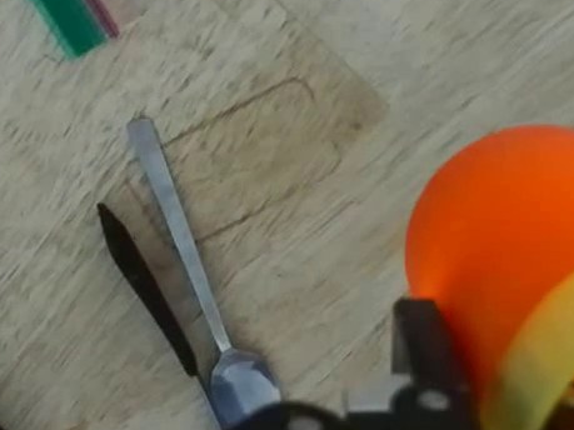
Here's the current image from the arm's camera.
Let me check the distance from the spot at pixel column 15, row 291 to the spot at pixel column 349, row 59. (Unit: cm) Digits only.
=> 14.7
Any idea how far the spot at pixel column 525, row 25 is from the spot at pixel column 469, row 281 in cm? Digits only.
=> 20.3
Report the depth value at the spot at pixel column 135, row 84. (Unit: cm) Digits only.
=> 31.0
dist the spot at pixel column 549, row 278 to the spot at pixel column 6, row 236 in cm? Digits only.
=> 23.4
